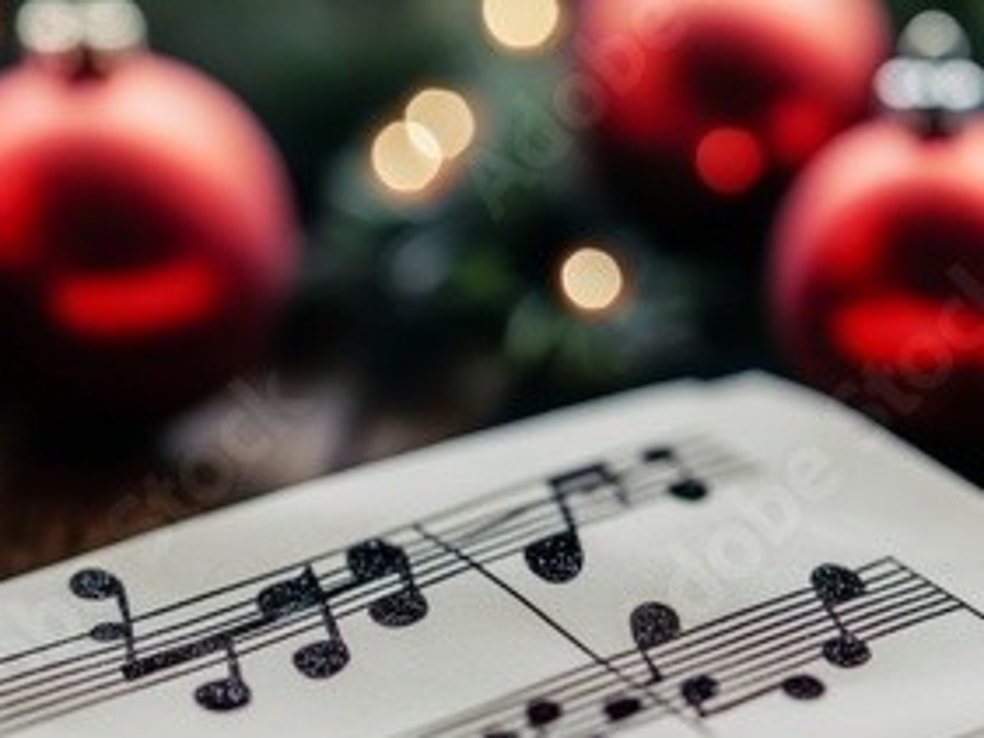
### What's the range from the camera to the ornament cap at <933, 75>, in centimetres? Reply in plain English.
The camera is separated from the ornament cap at <933, 75> by 58.4 cm.

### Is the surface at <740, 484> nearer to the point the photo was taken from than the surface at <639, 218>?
Yes.

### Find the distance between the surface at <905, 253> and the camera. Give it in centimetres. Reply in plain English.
From the viewpoint of this photo, the surface at <905, 253> is 57.3 cm away.

